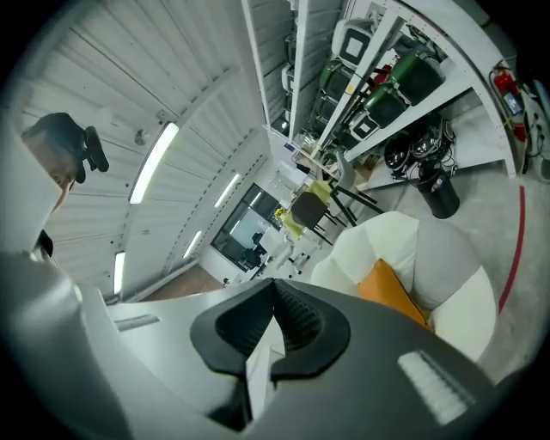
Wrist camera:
(1) depth of the spot at pixel column 221, row 180
Measure in m. Just the number.
Solution: 3.43
(2) Which is nearest the camera out of the spot at pixel column 249, row 256 and the spot at pixel column 317, row 222?
Solution: spot at pixel column 317, row 222
(3) Of the two, the spot at pixel column 348, row 119 and the spot at pixel column 220, row 120, which one is farther back?
Solution: spot at pixel column 220, row 120
(4) Estimate the real-world distance between the spot at pixel column 223, row 237 and the spot at pixel column 249, row 256. Measure in m. Just the number.
Solution: 1.17
(5) I want to know how far the spot at pixel column 193, row 143 is from the camera. Measure in m. Just the number.
Solution: 1.99
